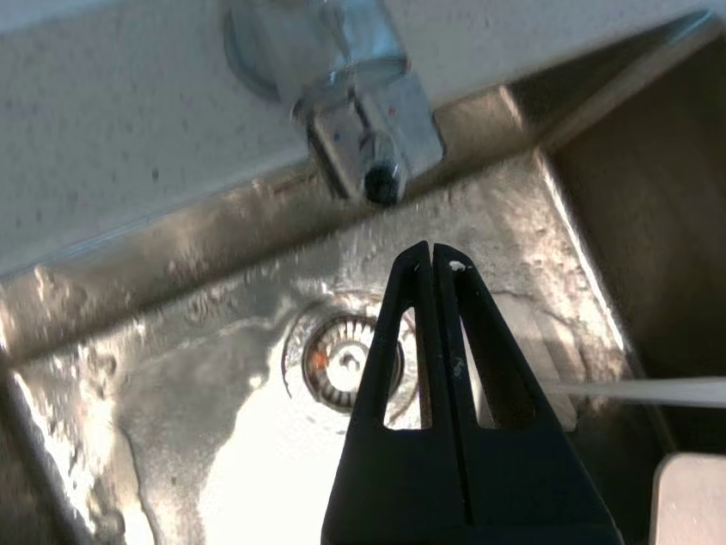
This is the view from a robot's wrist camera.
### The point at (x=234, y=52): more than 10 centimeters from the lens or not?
yes

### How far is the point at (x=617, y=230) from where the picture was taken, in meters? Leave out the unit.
0.454

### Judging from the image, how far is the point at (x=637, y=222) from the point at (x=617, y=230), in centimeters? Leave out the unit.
2.4

